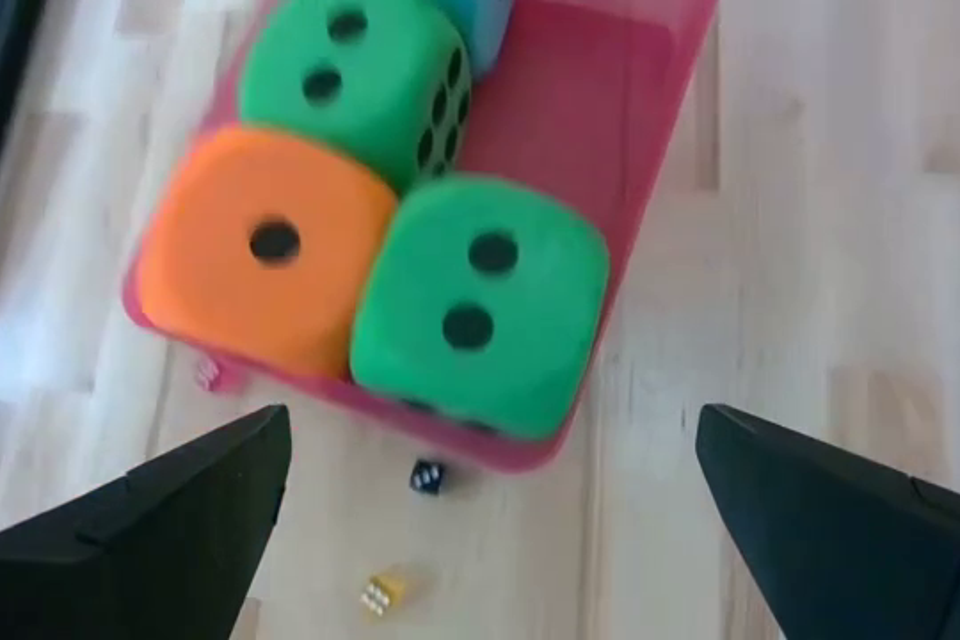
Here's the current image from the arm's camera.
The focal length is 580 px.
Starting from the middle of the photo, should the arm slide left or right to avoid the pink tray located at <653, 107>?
left
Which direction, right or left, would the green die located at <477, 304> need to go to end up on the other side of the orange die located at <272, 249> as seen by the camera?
left
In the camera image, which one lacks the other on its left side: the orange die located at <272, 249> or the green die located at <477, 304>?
the orange die
